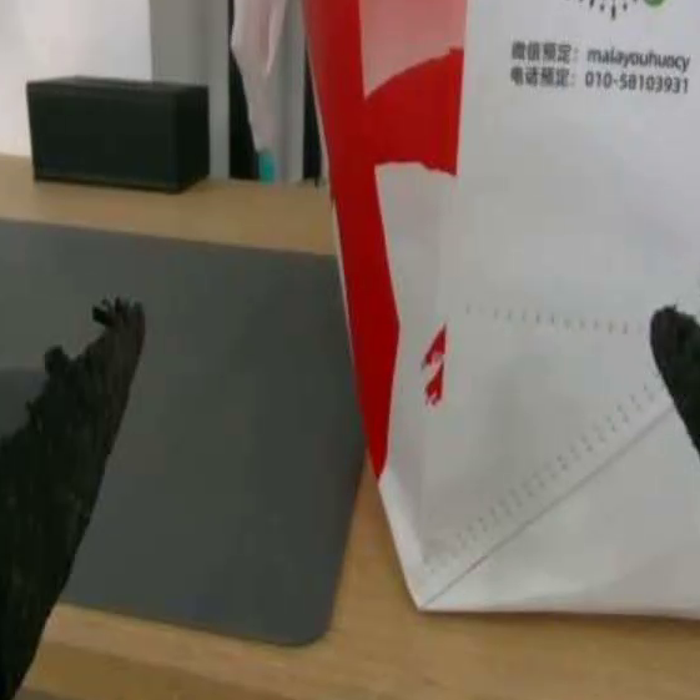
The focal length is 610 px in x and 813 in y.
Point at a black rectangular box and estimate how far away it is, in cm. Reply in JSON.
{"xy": [117, 132], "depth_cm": 77.1}
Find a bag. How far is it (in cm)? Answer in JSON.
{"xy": [617, 97], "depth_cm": 19.8}
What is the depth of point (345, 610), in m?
0.25
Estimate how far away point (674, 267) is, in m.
0.21
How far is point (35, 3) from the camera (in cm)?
87.4
